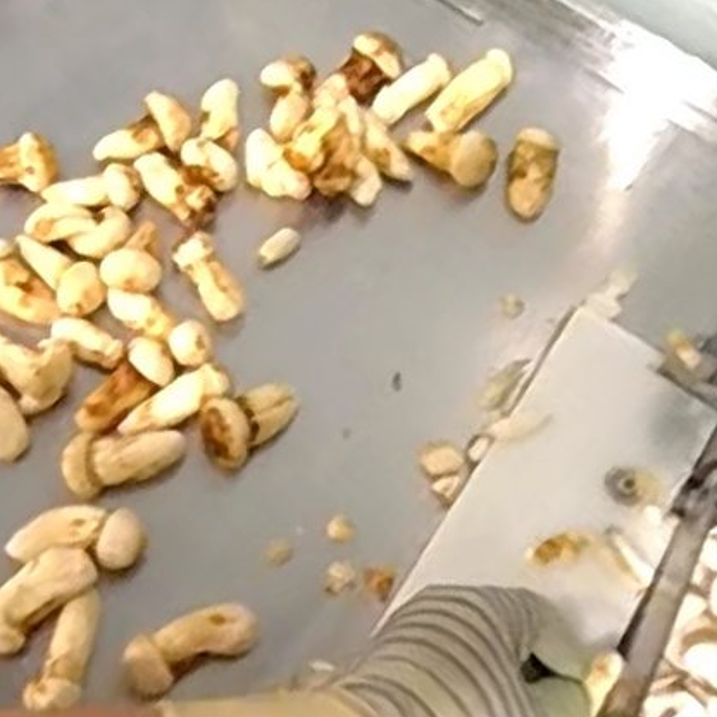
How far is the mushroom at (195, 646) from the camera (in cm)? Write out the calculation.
Edges: (123, 679), (253, 612)
Actual span ~ 6.7 cm
Span in pixels = sqrt((253 - 123)**2 + (679 - 612)**2) = 146 px
Focal length ~ 1050 px
Distance from the camera = focal length * actual span / span in pixels = 1050 * 6.7 / 146 = 48.2 cm
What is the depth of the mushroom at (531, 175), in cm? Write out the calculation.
Edges: (540, 129), (521, 221)
Actual span ~ 5.4 cm
Span in pixels = sqrt((540 - 521)**2 + (221 - 129)**2) = 94 px
Distance from the camera = focal length * actual span / span in pixels = 1050 * 5.4 / 94 = 60.3 cm
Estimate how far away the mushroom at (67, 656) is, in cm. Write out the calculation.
Edges: (97, 590), (42, 710)
Actual span ~ 6.0 cm
Span in pixels = sqrt((97 - 42)**2 + (710 - 590)**2) = 132 px
Distance from the camera = focal length * actual span / span in pixels = 1050 * 6.0 / 132 = 47.7 cm
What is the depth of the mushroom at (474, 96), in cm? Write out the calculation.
Edges: (432, 129), (508, 53)
Actual span ~ 6.4 cm
Span in pixels = sqrt((508 - 432)**2 + (129 - 53)**2) = 107 px
Distance from the camera = focal length * actual span / span in pixels = 1050 * 6.4 / 107 = 62.8 cm
